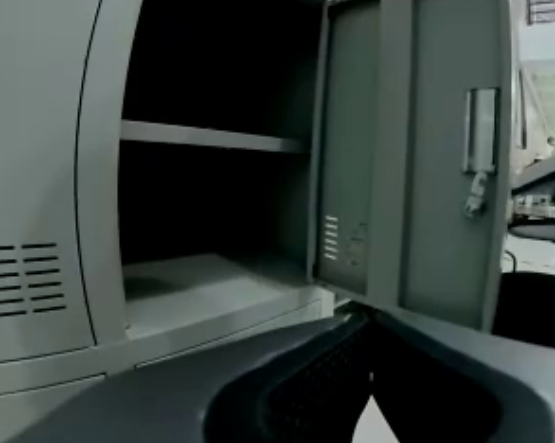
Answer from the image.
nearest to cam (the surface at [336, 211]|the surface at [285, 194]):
surface at [336, 211]
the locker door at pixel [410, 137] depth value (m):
0.282
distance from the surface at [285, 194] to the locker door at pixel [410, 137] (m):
0.269
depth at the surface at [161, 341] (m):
0.304
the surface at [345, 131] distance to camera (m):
0.364
